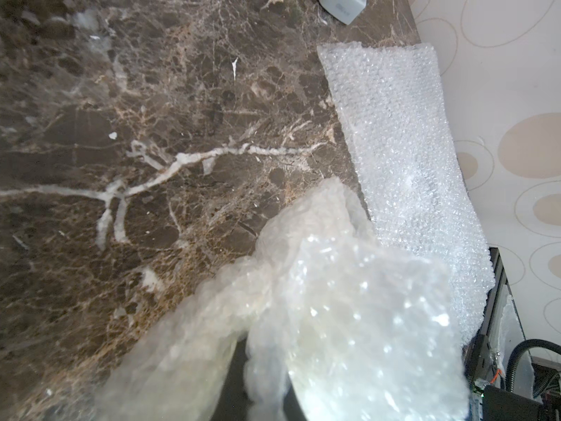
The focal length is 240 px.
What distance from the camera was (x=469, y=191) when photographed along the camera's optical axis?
54.4 centimetres

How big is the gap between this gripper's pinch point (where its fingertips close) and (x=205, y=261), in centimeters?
6.5

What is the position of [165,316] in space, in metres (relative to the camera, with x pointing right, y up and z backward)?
(-0.065, -0.056, -0.126)

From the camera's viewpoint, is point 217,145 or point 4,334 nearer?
point 4,334

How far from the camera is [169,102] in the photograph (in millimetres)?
141

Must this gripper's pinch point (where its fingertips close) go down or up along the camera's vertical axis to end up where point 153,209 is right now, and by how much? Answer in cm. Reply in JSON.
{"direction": "up", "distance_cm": 5.1}

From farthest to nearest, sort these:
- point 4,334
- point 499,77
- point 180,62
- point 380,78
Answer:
1. point 499,77
2. point 380,78
3. point 180,62
4. point 4,334

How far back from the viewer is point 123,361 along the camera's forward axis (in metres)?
0.111

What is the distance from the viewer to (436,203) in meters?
0.362

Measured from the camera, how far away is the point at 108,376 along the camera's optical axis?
0.349 feet

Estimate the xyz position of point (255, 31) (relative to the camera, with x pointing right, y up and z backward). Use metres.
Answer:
(-0.021, 0.138, -0.194)

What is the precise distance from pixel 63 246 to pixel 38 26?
103 mm

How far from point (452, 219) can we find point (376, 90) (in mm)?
232

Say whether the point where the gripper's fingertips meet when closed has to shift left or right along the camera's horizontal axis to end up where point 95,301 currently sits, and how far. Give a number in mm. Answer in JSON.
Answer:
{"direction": "left", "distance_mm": 81}

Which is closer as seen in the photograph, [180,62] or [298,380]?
[298,380]

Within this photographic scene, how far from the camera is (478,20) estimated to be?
1.408 ft

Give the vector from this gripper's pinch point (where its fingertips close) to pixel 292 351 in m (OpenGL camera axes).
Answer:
(0.015, -0.004, -0.004)

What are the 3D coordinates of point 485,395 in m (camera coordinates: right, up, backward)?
(0.271, -0.232, -0.347)

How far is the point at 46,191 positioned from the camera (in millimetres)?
99

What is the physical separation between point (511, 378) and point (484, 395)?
6.88 inches

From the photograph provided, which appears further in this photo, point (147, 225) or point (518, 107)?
point (518, 107)

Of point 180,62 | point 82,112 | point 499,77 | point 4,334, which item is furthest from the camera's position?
point 499,77

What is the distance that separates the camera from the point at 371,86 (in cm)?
28.8

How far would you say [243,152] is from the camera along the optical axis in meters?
0.172

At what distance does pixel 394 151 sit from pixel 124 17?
0.295 metres

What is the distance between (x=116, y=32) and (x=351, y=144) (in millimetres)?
211

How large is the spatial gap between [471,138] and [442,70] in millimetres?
135
